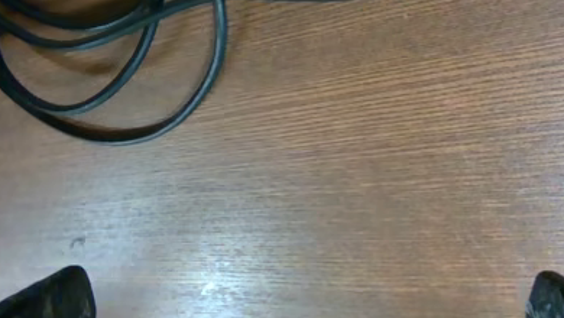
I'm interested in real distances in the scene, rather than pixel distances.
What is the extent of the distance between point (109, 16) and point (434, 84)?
0.173 metres

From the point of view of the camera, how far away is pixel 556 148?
0.618 feet

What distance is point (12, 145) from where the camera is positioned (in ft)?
1.067

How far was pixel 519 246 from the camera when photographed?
21.1 centimetres

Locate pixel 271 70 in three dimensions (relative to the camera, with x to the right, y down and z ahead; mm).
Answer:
(-5, -43, 226)

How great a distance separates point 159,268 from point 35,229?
4.18 inches

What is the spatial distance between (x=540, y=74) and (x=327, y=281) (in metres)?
0.153

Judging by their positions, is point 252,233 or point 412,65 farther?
point 252,233

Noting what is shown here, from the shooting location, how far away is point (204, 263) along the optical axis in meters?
0.296

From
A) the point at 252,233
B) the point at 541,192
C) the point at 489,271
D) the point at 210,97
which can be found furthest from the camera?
the point at 252,233

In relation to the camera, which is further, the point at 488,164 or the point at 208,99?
the point at 208,99

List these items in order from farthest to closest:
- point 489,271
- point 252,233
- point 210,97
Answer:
point 252,233 → point 210,97 → point 489,271

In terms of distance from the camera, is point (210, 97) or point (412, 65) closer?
point (412, 65)

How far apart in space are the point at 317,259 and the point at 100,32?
0.170 m

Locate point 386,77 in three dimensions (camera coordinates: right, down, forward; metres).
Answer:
(0.047, -0.036, 0.205)

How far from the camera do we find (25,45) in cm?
28.5

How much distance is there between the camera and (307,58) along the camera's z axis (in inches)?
8.54

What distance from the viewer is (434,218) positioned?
22.3cm

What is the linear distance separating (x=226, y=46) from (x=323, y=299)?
149 mm

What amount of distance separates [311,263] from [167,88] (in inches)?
4.87

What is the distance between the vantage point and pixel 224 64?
0.236 m

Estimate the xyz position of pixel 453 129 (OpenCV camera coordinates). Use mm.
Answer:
(76, -13, 203)

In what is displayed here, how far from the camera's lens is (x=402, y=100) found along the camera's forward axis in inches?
8.12
